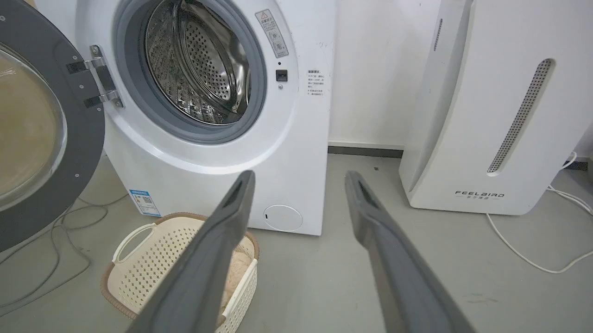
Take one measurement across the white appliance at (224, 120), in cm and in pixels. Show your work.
Physical span: about 53.9 cm
Edge pixels: (52, 120), (328, 120)
Apparent span = 328 - 52 = 276 px
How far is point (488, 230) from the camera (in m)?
0.699
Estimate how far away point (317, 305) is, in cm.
54.4
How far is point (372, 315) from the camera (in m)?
0.522
